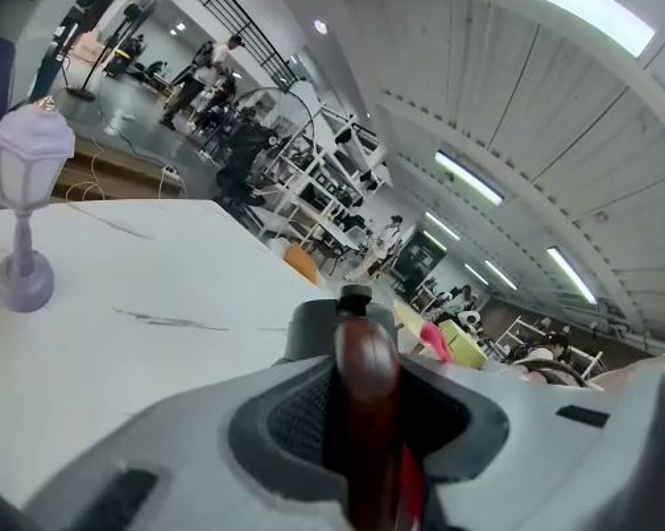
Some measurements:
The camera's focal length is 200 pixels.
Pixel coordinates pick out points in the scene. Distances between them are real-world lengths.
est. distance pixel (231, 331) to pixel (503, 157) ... 3.15 m
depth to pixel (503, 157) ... 1.79 m
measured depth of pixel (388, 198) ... 4.77 m
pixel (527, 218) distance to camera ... 2.27 m
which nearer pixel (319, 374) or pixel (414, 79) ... pixel (319, 374)
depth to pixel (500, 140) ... 1.61 m
